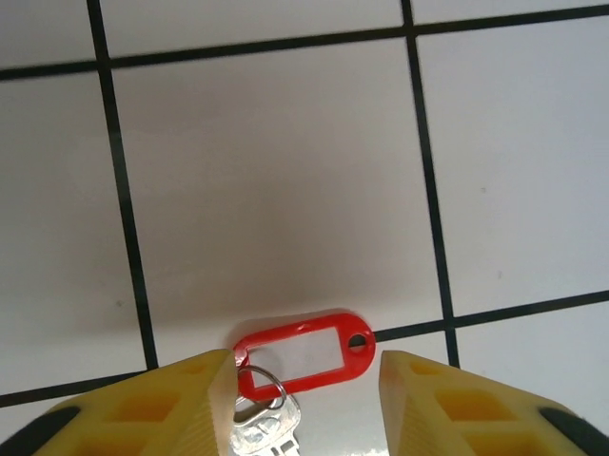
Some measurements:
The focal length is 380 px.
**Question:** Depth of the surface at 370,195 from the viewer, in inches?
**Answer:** approximately 4.9 in

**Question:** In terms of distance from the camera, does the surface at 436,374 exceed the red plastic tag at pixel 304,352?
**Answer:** no

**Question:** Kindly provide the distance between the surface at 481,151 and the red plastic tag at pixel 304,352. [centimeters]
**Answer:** approximately 9.1 cm

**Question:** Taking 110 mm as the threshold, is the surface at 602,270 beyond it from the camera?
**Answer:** yes

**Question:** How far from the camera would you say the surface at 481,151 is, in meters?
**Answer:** approximately 0.128 m

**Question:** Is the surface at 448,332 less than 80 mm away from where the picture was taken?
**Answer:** no

